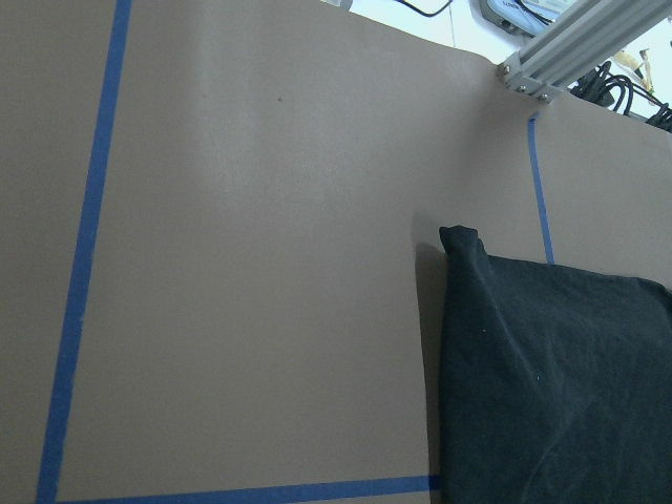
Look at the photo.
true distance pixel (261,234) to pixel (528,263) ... 0.25 meters
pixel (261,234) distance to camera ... 0.35 meters
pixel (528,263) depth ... 0.45 meters
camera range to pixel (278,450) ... 0.31 meters
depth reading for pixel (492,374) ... 0.37 meters
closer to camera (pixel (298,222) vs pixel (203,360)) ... pixel (203,360)
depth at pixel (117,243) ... 0.30 meters
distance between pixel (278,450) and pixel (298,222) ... 0.16 meters
